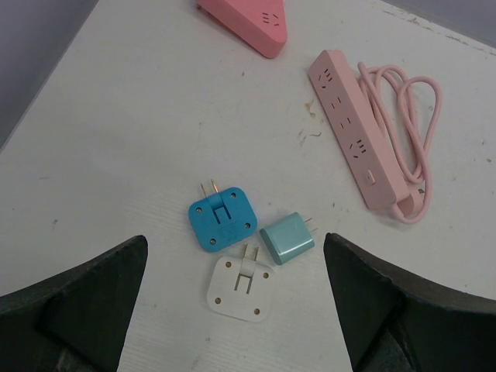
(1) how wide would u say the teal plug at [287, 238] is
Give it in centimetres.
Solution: ~4.7 cm.
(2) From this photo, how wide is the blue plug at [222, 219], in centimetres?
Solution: ~6.4 cm.
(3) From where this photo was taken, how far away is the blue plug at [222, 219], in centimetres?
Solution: ~31.2 cm.
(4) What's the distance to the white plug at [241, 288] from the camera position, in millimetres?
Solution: ~298 mm.
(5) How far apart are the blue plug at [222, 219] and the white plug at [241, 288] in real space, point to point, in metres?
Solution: ~0.071 m.
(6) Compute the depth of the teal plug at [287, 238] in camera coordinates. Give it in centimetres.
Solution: ~30.8 cm.
